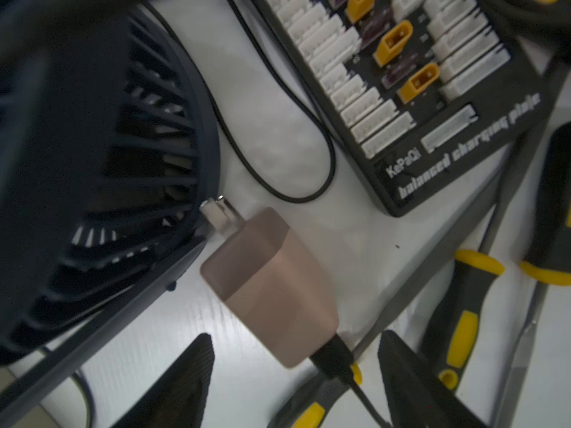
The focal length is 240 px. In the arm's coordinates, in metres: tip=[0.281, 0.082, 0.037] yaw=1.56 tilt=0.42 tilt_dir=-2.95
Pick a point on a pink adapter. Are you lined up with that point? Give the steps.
Pink adapter: pixel (274, 285)
Going straight down, the gripper lands at: (296, 347)
Error right in the picture ≈ -0.006 m
Error up in the picture ≈ 0.028 m
Picture right, in the arm's axes = (cos(yaw), sin(yaw)) = (cos(1.56), sin(1.56)) = (0.011, 1.000)
Picture up, in the arm's axes = (-sin(yaw), cos(yaw)) = (-1.000, 0.011)
Move = error right × picture right + error up × picture up = -0.006 × (0.011, 1.000) + 0.028 × (-1.000, 0.011) = (-0.028, -0.006) m
Goal = tip + move = (0.281, 0.082) + (-0.028, -0.006) = (0.253, 0.076) m
Length of the move = √((-0.028)² + (-0.006)²) = 0.029 m
Lined up (within 0.02 m)? 0.029 ≥ 0.02, so no
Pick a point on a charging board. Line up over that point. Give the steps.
Charging board: pixel (418, 92)
Going straight down, the gripper lands at: (296, 347)
Error right in the picture ≈ 0.045 m
Error up in the picture ≈ 0.093 m
Picture right, in the arm's axes = (cos(yaw), sin(yaw)) = (cos(1.56), sin(1.56)) = (0.011, 1.000)
Picture up, in the arm's axes = (-sin(yaw), cos(yaw)) = (-1.000, 0.011)
Move = error right × picture right + error up × picture up = 0.045 × (0.011, 1.000) + 0.093 × (-1.000, 0.011) = (-0.093, 0.046) m
Goal = tip + move = (0.281, 0.082) + (-0.093, 0.046) = (0.188, 0.128) m
Length of the move = √((-0.093)² + 0.046²) = 0.104 m
Lined up before the move (within 0.02 m)? 0.104 ≥ 0.02, so no
